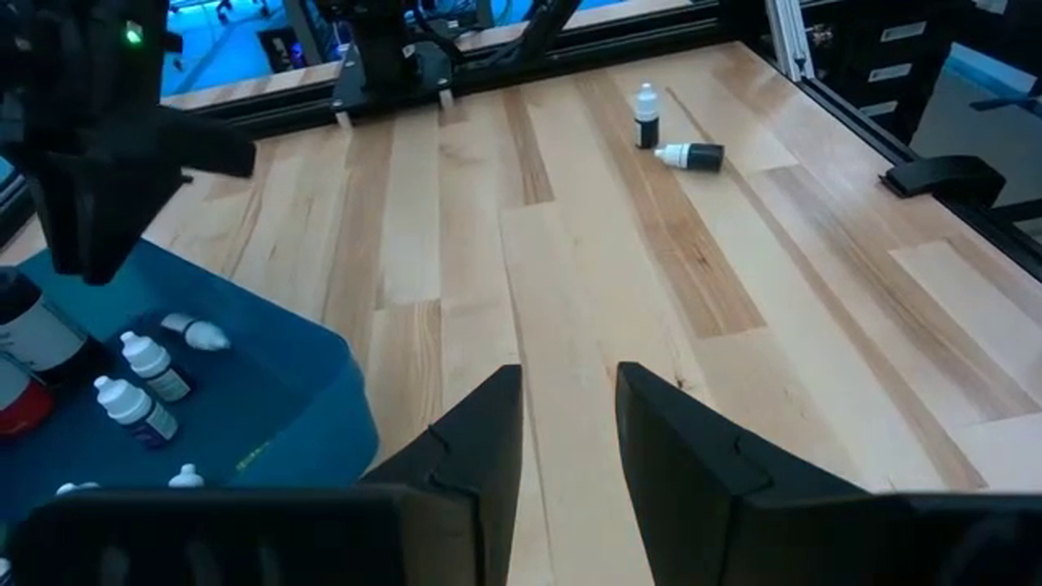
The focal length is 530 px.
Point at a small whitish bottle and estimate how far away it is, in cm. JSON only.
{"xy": [147, 355], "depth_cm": 28.7}
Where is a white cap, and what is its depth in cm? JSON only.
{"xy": [124, 399], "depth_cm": 26.4}
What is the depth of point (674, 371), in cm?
27.2
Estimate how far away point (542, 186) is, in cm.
40.9
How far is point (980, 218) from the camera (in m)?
0.314
